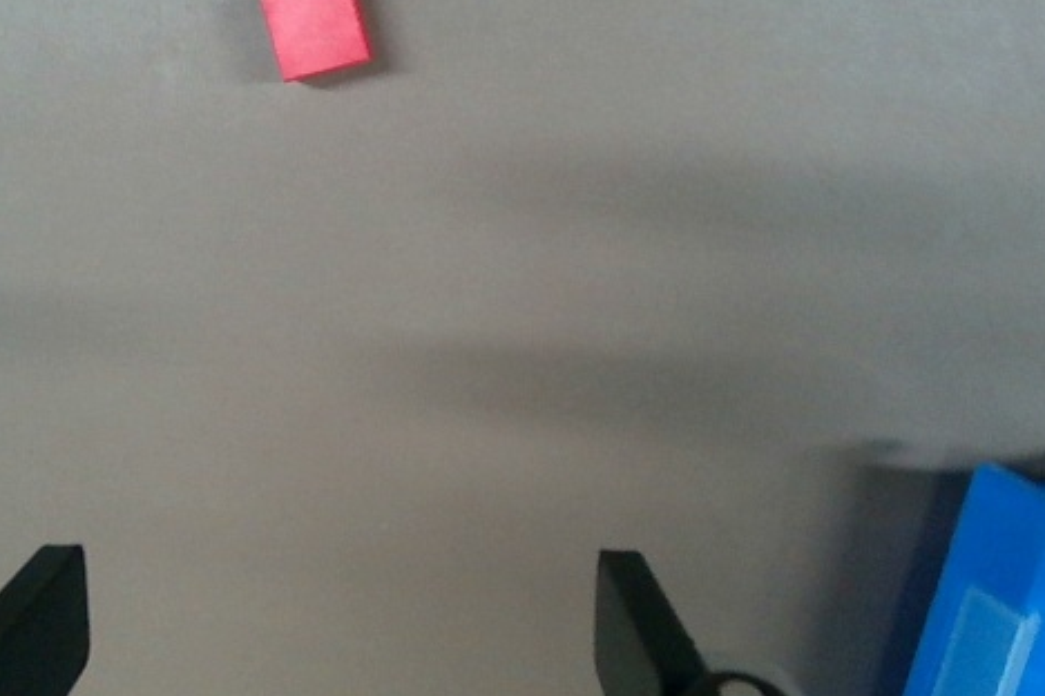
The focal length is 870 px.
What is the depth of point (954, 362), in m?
0.328
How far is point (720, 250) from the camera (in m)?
0.323
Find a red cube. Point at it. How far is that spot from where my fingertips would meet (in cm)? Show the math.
Where the fingertips would meet: pixel (342, 604), depth ≈ 16.4 cm
Red cube: pixel (313, 16), depth ≈ 29.8 cm
Forward = object depth - fingertip depth = 29.8 - 16.4 = 13.4 cm
Right of the fingertips ≈ -1.8 cm
Down from the fingertips ≈ -15.2 cm
Straight-line distance = sqrt(forward^2 + right^2 + down^2) = sqrt(13.4^2 + (-1.8)^2 + (-15.2)^2) = 20.3 cm
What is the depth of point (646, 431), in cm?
34.1
